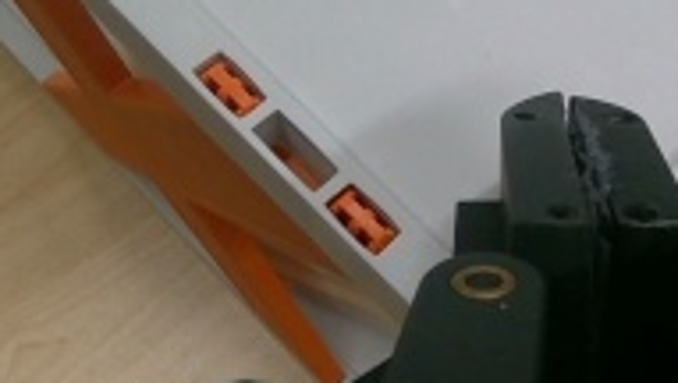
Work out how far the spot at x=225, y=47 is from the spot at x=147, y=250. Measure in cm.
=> 18
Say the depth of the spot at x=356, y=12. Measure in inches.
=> 5
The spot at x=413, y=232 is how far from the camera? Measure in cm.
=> 10
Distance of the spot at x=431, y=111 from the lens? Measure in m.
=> 0.11
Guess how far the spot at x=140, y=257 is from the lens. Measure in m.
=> 0.28
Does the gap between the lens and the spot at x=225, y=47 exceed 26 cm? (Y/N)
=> N
